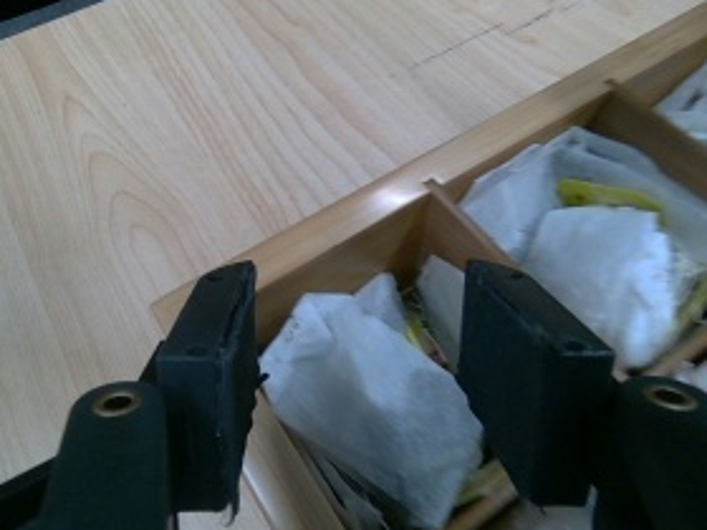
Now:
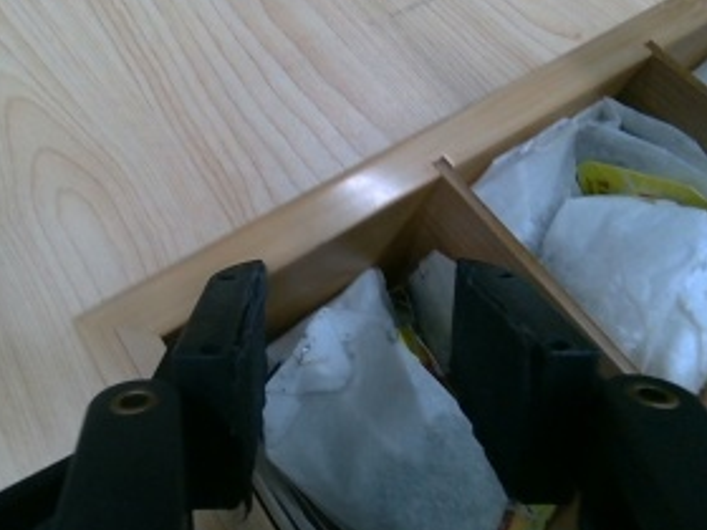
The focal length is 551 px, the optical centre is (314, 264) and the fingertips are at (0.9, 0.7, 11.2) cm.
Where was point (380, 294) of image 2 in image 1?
[391, 294]
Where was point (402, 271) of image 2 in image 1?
[412, 276]
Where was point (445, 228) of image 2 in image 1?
[440, 237]
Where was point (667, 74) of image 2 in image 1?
[626, 105]
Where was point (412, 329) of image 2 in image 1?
[421, 324]
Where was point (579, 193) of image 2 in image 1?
[559, 205]
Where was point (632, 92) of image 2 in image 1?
[600, 120]
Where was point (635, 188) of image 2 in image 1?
[602, 198]
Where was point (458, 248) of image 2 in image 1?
[452, 253]
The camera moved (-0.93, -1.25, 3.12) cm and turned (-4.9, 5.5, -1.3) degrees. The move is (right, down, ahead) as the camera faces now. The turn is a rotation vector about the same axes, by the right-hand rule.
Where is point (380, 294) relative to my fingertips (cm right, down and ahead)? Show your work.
Match in image 1: (391, 294)
Lens distortion: small
With the camera's turn undone = (391, 294) rotated by (4.9, -5.5, 1.3) degrees = (337, 248)
Shift in y = 248 - 294 = -46 px
Pixels from centre = 248 - 264 = -16 px
Depth = (focal length * move down - pixels from centre * move ahead) / shift = (551 * (-1.25) - (-16) * 3.12) / (-46) = (-688.75 - (-49.92)) / (-46) = -638.83 / (-46) = 13.9 cm
Right of the camera = (x - centre x) * depth / focal length = (380 - 314) * 13.9 / 551 = 1.7 cm
Down from the camera = (y - centre y) * depth / focal length = (294 - 264) * 13.9 / 551 = 0.8 cm
From the fingertips = (right, down, depth) - fingertips = (1.7, 0.8, 13.9) - (0.9, 0.7, 11.2) = (0.8, 0.1, 2.7) cm
Between the fingers? no
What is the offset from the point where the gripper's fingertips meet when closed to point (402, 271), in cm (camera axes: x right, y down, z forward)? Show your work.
Match in image 1: (412, 276)
Lens distortion: small
With the camera's turn undone = (412, 276) rotated by (4.9, -5.5, 1.3) degrees = (359, 231)
Shift in x = 359 - 402 = -43 px
Pixels from centre = 359 - 314 = 45 px
Depth = (focal length * move right - pixels from centre * move ahead) / shift = (551 * (-0.93) - 45 * 3.12) / (-43) = (-512.43 - 140.4) / (-43) = -652.83 / (-43) = 15.2 cm
Right of the camera = (x - centre x) * depth / focal length = (402 - 314) * 15.2 / 551 = 2.4 cm
Down from the camera = (y - centre y) * depth / focal length = (271 - 264) * 15.2 / 551 = 0.2 cm
From the fingertips = (right, down, depth) - fingertips = (2.4, 0.2, 15.2) - (0.9, 0.7, 11.2) = (1.5, -0.5, 4.0) cm
Between the fingers? no
